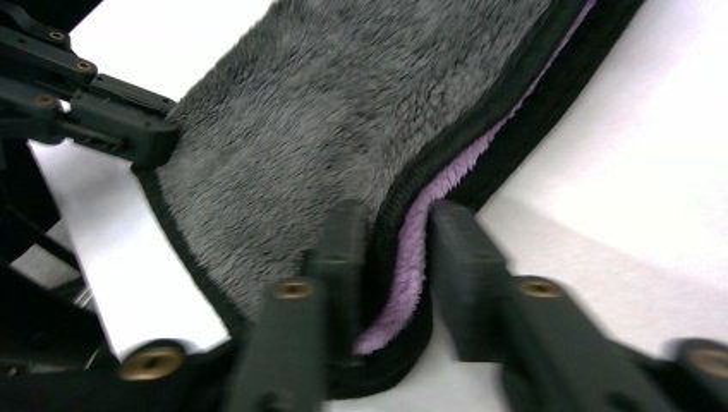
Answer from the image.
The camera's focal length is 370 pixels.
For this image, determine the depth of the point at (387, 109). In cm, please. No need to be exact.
12 centimetres
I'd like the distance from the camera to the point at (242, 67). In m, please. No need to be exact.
0.18 metres
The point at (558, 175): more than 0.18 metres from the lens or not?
no
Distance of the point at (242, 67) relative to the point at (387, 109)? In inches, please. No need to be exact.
4 inches
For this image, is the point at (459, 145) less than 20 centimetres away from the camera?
yes
